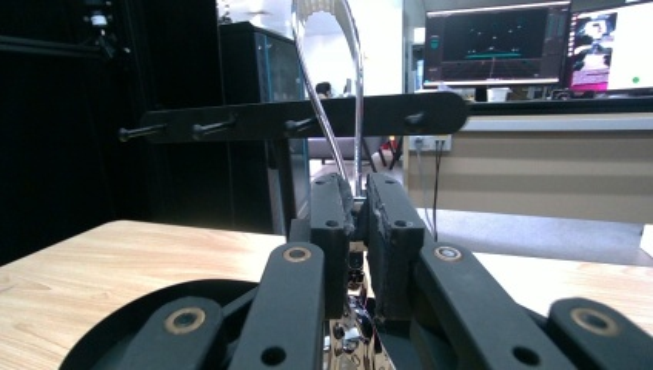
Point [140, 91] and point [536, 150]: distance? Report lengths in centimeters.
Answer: Roughly 150.0cm.
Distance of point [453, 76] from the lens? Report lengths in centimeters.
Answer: The depth is 162.5cm.
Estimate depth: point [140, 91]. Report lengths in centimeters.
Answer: The depth is 123.3cm.
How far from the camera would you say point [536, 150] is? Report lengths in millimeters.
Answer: 1261mm, roughly.
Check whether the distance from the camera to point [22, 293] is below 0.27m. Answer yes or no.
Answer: no
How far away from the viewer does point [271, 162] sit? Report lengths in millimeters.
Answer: 1547mm from the camera.
